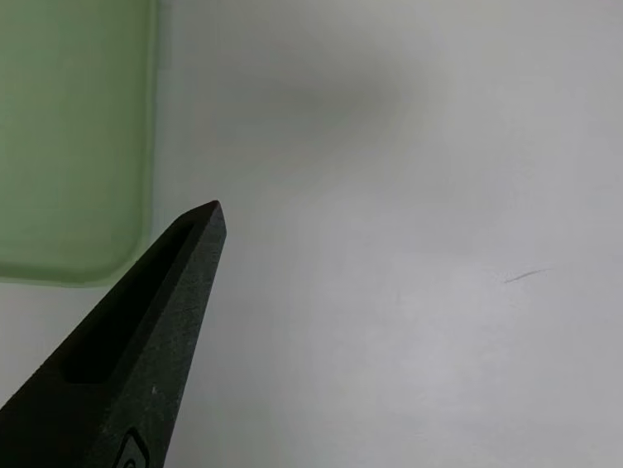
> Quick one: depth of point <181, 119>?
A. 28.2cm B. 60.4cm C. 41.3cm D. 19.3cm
A
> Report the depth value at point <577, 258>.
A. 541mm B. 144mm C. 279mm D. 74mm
C
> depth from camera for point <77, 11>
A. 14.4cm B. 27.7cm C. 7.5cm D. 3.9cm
B
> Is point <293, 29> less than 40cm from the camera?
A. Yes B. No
A
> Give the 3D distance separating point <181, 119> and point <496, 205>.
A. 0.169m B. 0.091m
A
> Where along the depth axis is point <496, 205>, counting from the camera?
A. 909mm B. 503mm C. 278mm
C
